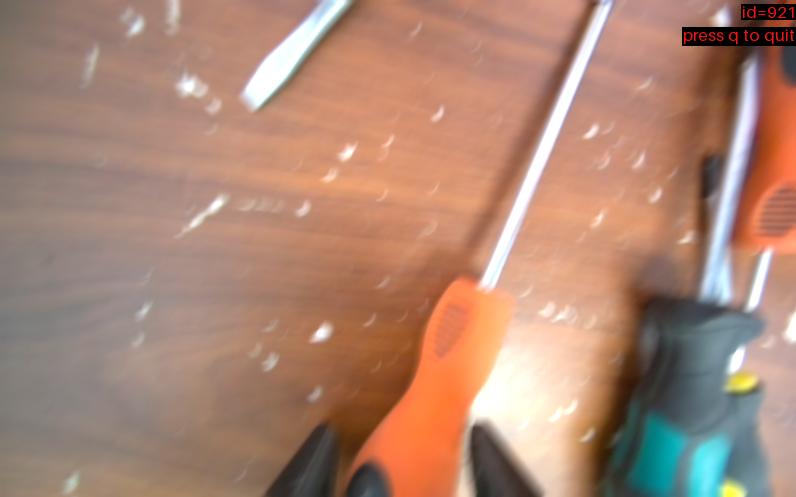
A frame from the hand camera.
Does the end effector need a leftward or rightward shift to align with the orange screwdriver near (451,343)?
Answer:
Right.
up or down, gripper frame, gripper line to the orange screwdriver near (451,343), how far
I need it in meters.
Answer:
Up 0.033 m.
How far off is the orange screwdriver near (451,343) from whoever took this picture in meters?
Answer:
Approximately 0.082 m.
